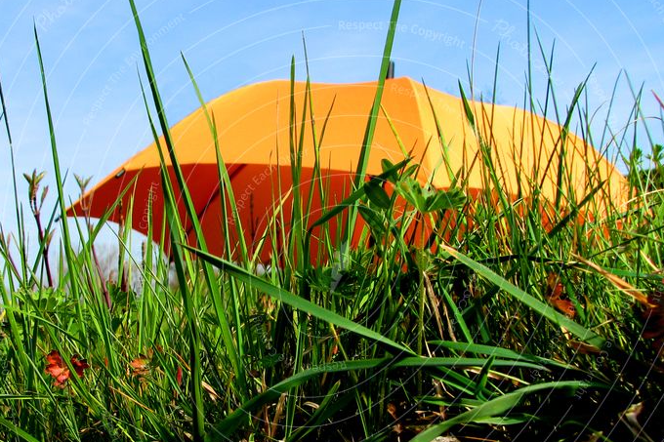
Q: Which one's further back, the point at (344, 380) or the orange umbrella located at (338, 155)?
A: The orange umbrella located at (338, 155).
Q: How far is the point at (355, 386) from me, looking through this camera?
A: Approx. 679mm.
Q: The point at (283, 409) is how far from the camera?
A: Approx. 697mm.
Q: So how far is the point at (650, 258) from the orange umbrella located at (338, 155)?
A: Approx. 1081mm.
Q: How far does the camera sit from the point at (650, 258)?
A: Approx. 748mm.
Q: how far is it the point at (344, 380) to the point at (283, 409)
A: Approx. 48mm.
